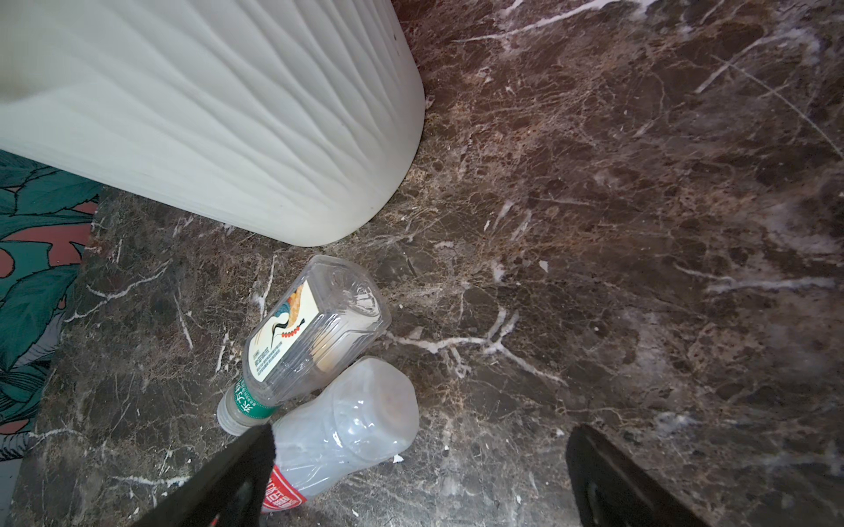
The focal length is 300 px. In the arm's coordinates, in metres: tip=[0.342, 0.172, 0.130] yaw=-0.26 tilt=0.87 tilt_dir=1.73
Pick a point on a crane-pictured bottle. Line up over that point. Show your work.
Crane-pictured bottle: pixel (329, 317)
Spot straight below the gripper: (492, 406)
Offset right in the picture ≈ -0.080 m
Offset up in the picture ≈ 0.050 m
Picture right, in the arm's axes = (cos(yaw), sin(yaw)) = (cos(-0.26), sin(-0.26)) = (0.966, -0.257)
Picture up, in the arm's axes = (-sin(yaw), cos(yaw)) = (0.257, 0.966)
Move = offset right × picture right + offset up × picture up = -0.080 × (0.966, -0.257) + 0.050 × (0.257, 0.966) = (-0.064, 0.069) m
Target = tip + move = (0.342, 0.172) + (-0.064, 0.069) = (0.278, 0.241) m
Distance to move = √((-0.064)² + 0.069²) = 0.094 m
Lined up already (within 0.02 m)? 0.094 ≥ 0.02, so no
